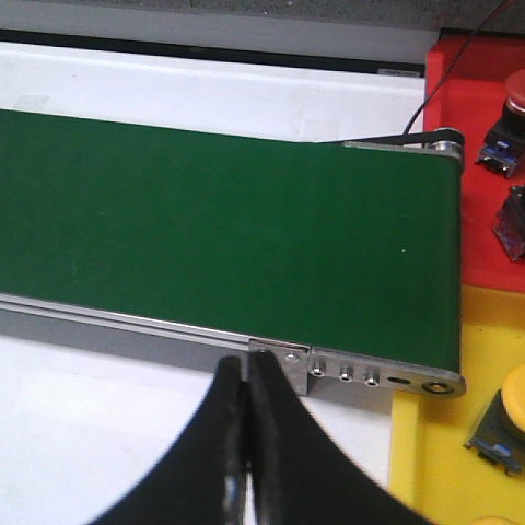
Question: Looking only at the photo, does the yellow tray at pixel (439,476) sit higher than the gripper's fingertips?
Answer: No.

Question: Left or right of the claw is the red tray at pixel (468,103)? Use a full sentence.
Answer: To line up with the red tray at pixel (468,103), the gripper must shift right.

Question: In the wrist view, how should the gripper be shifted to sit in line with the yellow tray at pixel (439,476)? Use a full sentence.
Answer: Before approaching the yellow tray at pixel (439,476), the arm must first move 0.108m right and 0.159m down.

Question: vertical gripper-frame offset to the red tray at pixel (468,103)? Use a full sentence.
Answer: According to the wrist camera, the red tray at pixel (468,103) sits relative to the claw's center line at 0.024m up.

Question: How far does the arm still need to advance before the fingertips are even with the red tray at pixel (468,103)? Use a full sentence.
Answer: The remaining forward travel before the fingers are even with the red tray at pixel (468,103) is 0.397m.

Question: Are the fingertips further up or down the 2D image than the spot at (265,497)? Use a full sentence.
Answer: In the 2D image, the fingertips appear further up.

